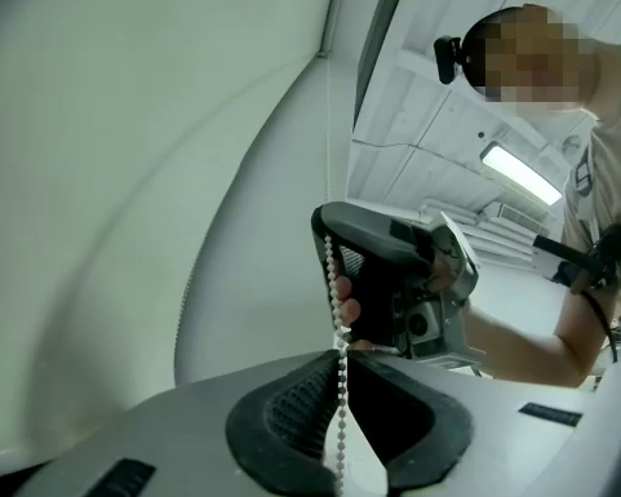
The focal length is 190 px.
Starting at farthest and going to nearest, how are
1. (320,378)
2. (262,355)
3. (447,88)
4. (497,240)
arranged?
(497,240), (447,88), (262,355), (320,378)

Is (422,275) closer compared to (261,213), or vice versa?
(422,275)

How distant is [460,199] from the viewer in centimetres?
179.7

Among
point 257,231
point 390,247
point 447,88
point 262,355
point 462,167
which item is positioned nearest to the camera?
point 390,247

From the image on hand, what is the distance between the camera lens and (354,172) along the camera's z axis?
1.860 meters

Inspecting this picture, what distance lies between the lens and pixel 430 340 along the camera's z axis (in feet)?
0.416

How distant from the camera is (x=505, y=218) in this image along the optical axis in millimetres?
1564

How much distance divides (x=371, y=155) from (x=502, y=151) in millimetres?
1107

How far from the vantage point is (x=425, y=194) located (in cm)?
188.7

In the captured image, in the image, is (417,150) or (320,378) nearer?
(320,378)

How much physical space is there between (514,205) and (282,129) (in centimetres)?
279.1

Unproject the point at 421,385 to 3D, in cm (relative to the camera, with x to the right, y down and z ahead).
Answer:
(4.1, 5.4, 5.7)

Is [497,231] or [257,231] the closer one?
[257,231]

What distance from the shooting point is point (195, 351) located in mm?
233

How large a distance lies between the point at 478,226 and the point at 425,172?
103.0cm

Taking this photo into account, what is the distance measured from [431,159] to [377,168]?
0.530 metres

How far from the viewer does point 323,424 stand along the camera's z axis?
79mm

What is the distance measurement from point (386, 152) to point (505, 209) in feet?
5.128

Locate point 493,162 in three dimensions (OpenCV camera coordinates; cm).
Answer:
(136.7, -69.5, 102.7)

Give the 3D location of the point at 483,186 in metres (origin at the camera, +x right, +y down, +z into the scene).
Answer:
(1.816, -0.699, 1.543)

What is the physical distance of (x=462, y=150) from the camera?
131.8 centimetres

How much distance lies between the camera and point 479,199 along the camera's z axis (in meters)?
1.700

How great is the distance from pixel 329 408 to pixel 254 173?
15.11 inches
